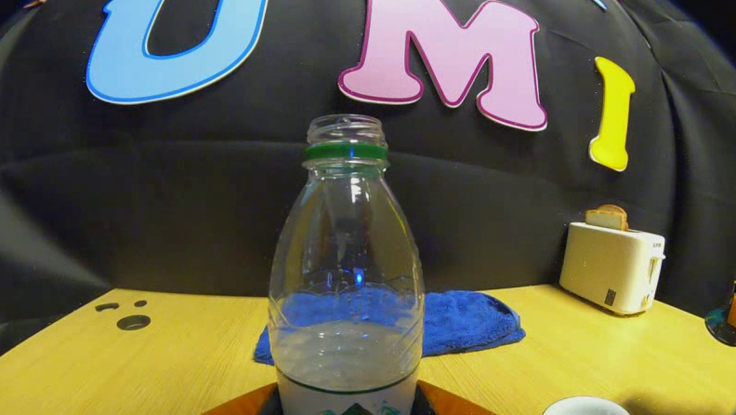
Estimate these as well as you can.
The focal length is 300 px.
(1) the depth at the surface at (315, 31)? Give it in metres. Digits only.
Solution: 0.326
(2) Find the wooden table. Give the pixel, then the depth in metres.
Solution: (117, 382), 0.166 meters
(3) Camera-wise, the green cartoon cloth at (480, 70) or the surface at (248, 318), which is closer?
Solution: Not visible
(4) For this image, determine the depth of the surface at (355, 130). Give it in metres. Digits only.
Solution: 0.099
